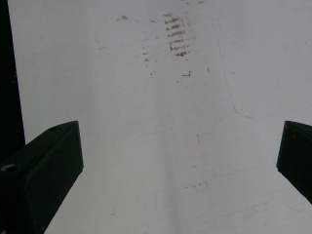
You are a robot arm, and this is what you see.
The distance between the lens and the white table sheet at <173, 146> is 11.9 in.
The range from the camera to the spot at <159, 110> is 12.1 in.
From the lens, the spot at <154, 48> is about 12.5 in away.
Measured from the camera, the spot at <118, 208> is 11.3 in away.
